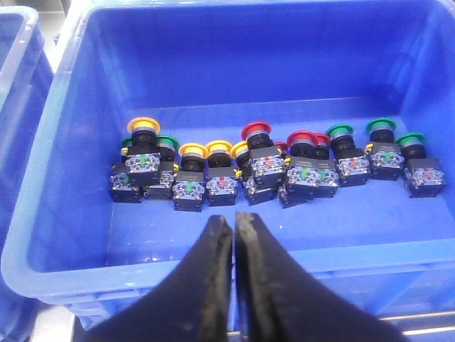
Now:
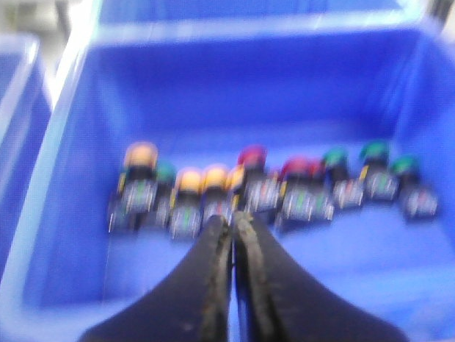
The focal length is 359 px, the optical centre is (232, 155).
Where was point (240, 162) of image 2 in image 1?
[243, 138]
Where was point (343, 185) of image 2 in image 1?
[347, 160]
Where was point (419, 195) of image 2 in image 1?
[424, 171]
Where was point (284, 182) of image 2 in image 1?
[288, 155]
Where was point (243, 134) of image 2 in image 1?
[247, 107]
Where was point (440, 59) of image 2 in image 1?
[453, 31]
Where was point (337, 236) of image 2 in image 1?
[340, 210]
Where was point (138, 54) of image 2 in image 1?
[140, 21]
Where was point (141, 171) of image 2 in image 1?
[143, 143]
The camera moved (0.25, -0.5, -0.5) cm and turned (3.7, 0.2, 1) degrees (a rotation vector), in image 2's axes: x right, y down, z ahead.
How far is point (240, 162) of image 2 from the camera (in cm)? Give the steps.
Same point in image 1: (243, 138)
Lens distortion: small
Without the rotation = (243, 138) rotated by (-3.7, -0.2, -1) degrees = (242, 161)
Disparity in x = 242 - 240 = 2 px, too small to triangulate
Depth by eye ≈ 44.9 cm
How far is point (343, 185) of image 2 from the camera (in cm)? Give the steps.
Same point in image 1: (347, 160)
Lens distortion: small
Without the rotation = (347, 160) rotated by (-3.7, -0.2, -1) degrees = (346, 181)
Disparity in y = 181 - 185 = -4 px, too small to triangulate
Depth by eye ≈ 44.8 cm
